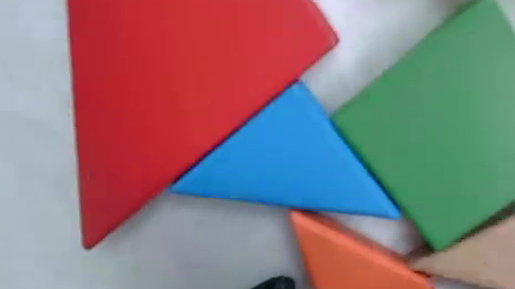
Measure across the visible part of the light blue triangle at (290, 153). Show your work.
Actual size ≈ 2.3 cm
Opposite edges: (284, 206), (300, 82)
Size in the image = √((300 - 284)² + (206 - 82)²) = 125 px
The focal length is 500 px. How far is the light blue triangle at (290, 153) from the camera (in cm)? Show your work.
Depth = focal length · actual size / size in the image = 500 · 2.3 / 125 = 9.2 cm
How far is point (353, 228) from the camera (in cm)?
10.4
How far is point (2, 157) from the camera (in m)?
0.101
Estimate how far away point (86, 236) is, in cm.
9.9
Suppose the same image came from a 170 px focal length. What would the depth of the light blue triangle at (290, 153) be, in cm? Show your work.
Depth = focal length · actual size / size in the image = 170 · 2.3 / 125 = 3.1 cm
